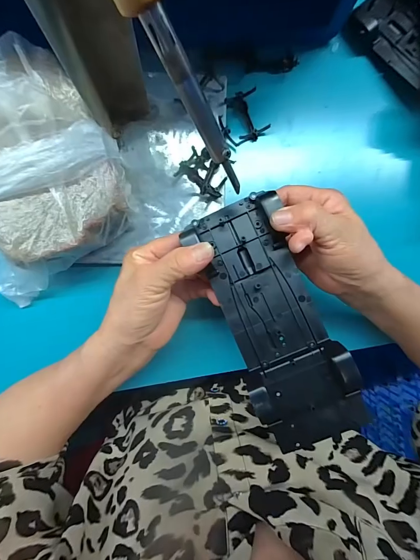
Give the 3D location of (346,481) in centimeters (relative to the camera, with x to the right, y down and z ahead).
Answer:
(10.5, 15.4, 22.4)

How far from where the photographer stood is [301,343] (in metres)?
0.233

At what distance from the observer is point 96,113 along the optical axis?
0.794 ft

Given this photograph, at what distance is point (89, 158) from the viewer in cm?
24.4

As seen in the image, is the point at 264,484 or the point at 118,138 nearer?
the point at 264,484

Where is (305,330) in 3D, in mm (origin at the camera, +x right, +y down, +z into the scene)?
(76, 40, 233)

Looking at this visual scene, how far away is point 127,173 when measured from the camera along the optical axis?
0.304m

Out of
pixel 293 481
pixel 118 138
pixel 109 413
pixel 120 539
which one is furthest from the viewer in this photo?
pixel 109 413

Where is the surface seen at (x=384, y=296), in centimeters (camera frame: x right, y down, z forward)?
(14.3, 1.4, 24.1)

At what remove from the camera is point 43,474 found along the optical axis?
269mm

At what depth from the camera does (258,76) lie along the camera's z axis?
31.5 cm

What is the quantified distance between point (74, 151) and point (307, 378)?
0.258 m

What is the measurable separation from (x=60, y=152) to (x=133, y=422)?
10.97 inches

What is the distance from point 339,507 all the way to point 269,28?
1.527 ft

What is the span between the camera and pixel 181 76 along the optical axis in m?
0.145

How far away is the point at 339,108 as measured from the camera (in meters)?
0.325

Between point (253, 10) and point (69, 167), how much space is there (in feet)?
0.939

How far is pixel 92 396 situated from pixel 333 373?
201 mm

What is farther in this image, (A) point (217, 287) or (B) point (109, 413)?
(B) point (109, 413)

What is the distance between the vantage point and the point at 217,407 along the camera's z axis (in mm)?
322

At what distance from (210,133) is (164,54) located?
4.5cm

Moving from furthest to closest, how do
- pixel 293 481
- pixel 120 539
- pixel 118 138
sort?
pixel 118 138, pixel 293 481, pixel 120 539

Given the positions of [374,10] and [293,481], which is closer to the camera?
[293,481]
